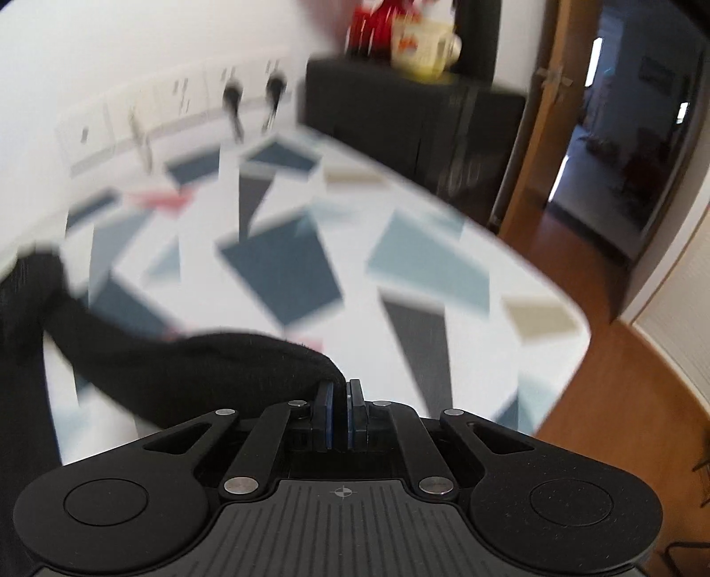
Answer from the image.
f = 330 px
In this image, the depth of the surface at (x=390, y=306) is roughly 11.2in.
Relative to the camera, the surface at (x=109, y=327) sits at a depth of 8.7in.
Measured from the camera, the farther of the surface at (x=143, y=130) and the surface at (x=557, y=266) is the surface at (x=557, y=266).
